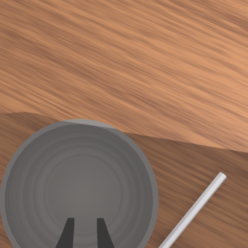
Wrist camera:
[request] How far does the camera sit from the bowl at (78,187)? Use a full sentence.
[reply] The distance between the lens and the bowl at (78,187) is 20.8 centimetres.
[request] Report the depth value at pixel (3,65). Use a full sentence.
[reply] Pixel (3,65) is at a depth of 22.3 centimetres.
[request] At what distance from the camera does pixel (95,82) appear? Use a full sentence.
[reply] Along the camera's viewing axis, pixel (95,82) is 22.2 centimetres out.
